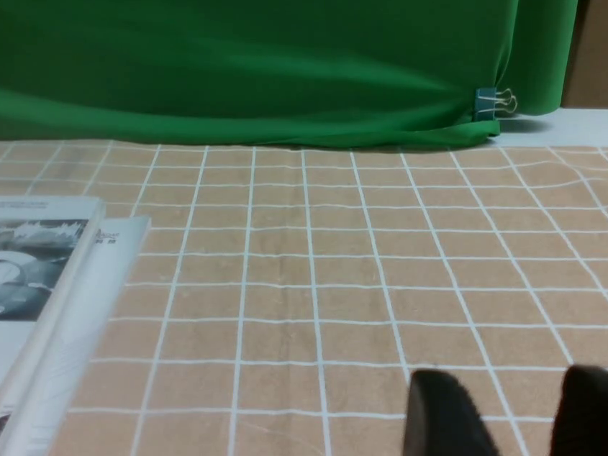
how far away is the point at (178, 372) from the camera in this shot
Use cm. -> 33.4cm.
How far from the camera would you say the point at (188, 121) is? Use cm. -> 62.2cm.
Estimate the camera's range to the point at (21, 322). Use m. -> 0.330m.
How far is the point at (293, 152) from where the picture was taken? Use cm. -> 59.0cm.
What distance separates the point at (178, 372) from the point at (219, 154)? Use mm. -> 286mm.
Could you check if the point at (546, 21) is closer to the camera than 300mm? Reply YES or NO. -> NO.
